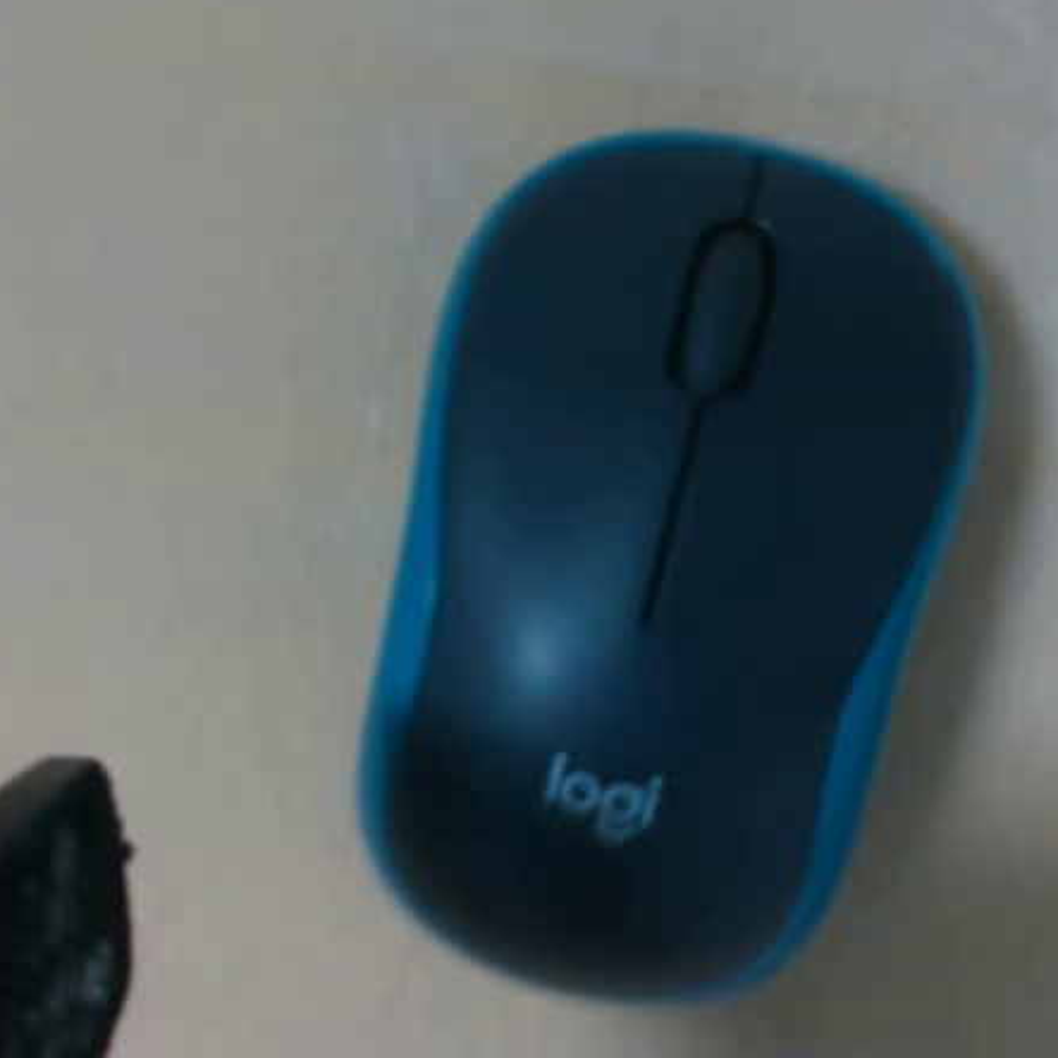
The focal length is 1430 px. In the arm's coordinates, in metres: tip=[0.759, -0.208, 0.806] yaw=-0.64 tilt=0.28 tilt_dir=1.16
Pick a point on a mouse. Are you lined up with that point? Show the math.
Mouse: pixel (672, 569)
Where the gripper would land: (680, 760)
Gap right in the image ≈ -0.001 m
Gap up in the image ≈ 0.019 m
Image right, in the arm's axes = (cos(yaw), sin(yaw)) = (cos(-0.64), sin(-0.64)) = (0.802, -0.597)
Image up, in the arm's axes = (-sin(yaw), cos(yaw)) = (0.597, 0.802)
Move = gap right × image right + gap up × image up = -0.001 × (0.802, -0.597) + 0.019 × (0.597, 0.802) = (0.011, 0.016) m
Goal = tip + move = (0.759, -0.208) + (0.011, 0.016) = (0.770, -0.192) m
Distance to move = √(0.011² + 0.016²) = 0.019 m
Lined up (within 0.02 m)? 0.019 < 0.02, so yes
